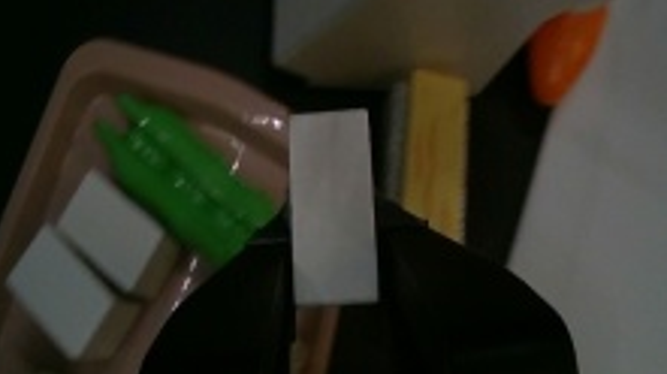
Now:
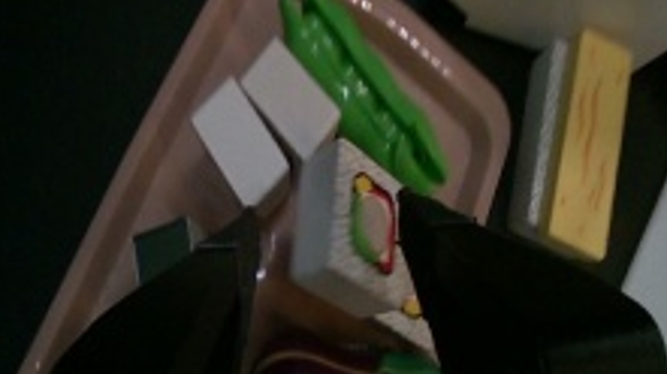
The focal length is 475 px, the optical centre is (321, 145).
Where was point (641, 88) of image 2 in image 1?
[492, 102]
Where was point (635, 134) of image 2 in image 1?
[491, 148]
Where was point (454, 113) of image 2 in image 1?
hidden
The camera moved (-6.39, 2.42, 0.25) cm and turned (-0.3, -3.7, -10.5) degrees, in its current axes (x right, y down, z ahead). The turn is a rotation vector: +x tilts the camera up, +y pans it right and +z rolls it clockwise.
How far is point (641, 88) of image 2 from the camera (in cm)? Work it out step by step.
In image 1: (492, 102)
Lens distortion: small, but non-square pixels can throw off triangulation
Depth by eye ~ 27.3 cm
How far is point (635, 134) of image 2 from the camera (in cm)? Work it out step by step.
In image 1: (491, 148)
Lens distortion: small
Without the rotation = (491, 148) rotated by (0.3, 3.7, 10.5) degrees = (523, 180)
Shift in x = 523 - 635 = -112 px
Pixels from centre = 523 - 321 = 202 px
Depth = (focal length * move right - pixels from centre * move ahead) / shift = (475 * (-6.39) - 202 * 0.25) / (-112) = (-3035.25 - 50.5) / (-112) = -3085.75 / (-112) = 27.6 cm
